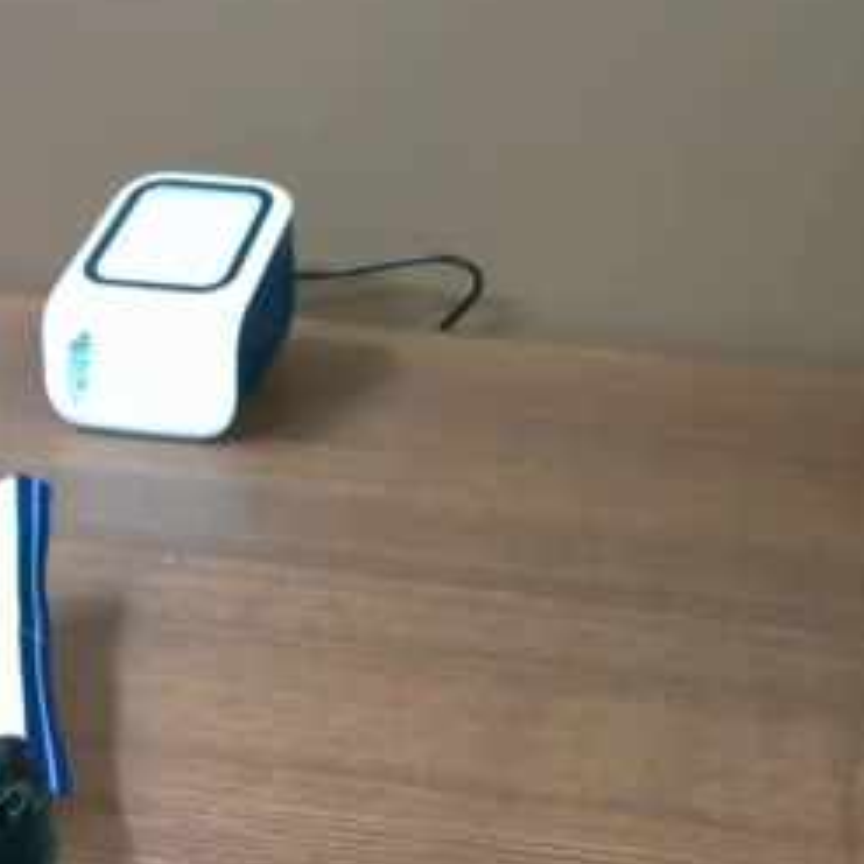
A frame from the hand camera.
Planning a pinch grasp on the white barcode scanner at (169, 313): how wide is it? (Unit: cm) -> 11 cm
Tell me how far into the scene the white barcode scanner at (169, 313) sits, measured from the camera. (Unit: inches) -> 19 in
